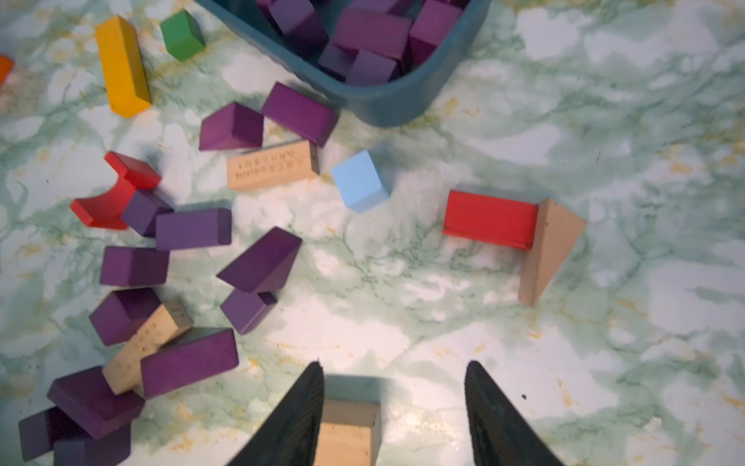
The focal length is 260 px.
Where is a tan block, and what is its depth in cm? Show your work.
Position in the image: (285, 164)
Opposite edges: (227, 177), (317, 157)
Size in pixels = √((317 − 227)² + (177 − 157)²) = 92 px
Actual size ≈ 7.8 cm
Depth = focal length × actual size ÷ size in pixels = 260 × 7.8 ÷ 92 = 22.0 cm
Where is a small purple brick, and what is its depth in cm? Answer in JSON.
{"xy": [125, 309], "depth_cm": 20.0}
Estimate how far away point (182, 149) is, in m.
0.241
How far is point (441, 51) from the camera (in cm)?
14.6
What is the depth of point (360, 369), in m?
0.196
